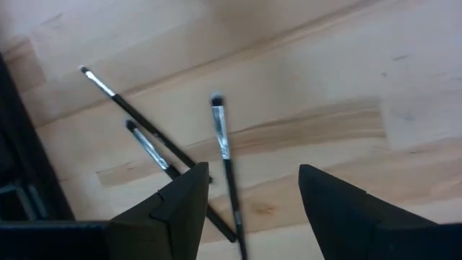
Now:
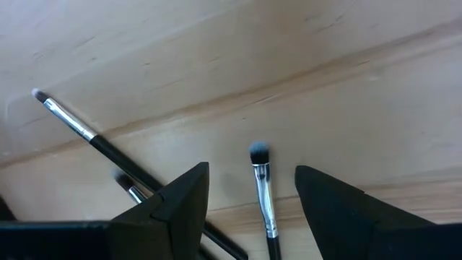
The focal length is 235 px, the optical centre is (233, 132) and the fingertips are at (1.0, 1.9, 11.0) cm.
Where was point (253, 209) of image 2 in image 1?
[214, 141]
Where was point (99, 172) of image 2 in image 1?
[116, 121]
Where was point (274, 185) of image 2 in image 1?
[228, 123]
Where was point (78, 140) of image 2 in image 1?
[104, 98]
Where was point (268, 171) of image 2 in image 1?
[222, 112]
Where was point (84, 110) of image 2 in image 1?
[110, 78]
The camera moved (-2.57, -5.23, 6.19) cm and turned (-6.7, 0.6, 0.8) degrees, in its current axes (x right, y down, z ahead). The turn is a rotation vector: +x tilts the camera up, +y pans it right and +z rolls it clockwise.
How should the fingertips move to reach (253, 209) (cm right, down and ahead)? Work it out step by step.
In image 1: (214, 141)
Lens distortion: small
Without the rotation = (214, 141) rotated by (6.7, -0.6, -0.8) degrees = (211, 114)
Parallax in y = 114 - 209 = -95 px
Pixels from centre = 114 - 132 = -18 px
Depth = (focal length × move down - pixels from centre × move ahead) / parallax = (235 × (-5.23) - (-18) × 6.19) / (-95) = (-1229.05 - (-111.42)) / (-95) = -1117.63 / (-95) = 11.8 cm
Right of the camera = (x - centre x) × depth / focal length = (253 - 233) × 11.8 / 235 = 1.0 cm
Down from the camera = (y - centre y) × depth / focal length = (209 - 132) × 11.8 / 235 = 3.9 cm
From the fingertips = (right, down, depth) - fingertips = (1.0, 3.9, 11.8) - (1.0, 1.9, 11.0) = (0.0, 2.0, 0.8) cm
Would the fingertips close on that exact spot? no
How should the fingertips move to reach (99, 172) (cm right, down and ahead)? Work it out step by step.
In image 1: (116, 121)
Lens distortion: small
Without the rotation = (116, 121) rotated by (6.7, -0.6, -0.8) degrees = (111, 95)
Parallax in y = 95 - 172 = -77 px
Pixels from centre = 95 - 132 = -37 px
Depth = (focal length × move down - pixels from centre × move ahead) / parallax = (235 × (-5.23) - (-37) × 6.19) / (-77) = (-1229.05 - (-229.03)) / (-77) = -1000.02 / (-77) = 13.0 cm
Right of the camera = (x - centre x) × depth / focal length = (99 - 233) × 13.0 / 235 = -7.4 cm
Down from the camera = (y - centre y) × depth / focal length = (172 - 132) × 13.0 / 235 = 2.2 cm
From the fingertips = (right, down, depth) - fingertips = (-7.4, 2.2, 13.0) - (1.0, 1.9, 11.0) = (-8.4, 0.3, 2.0) cm
Would the fingertips close on that exact spot? no
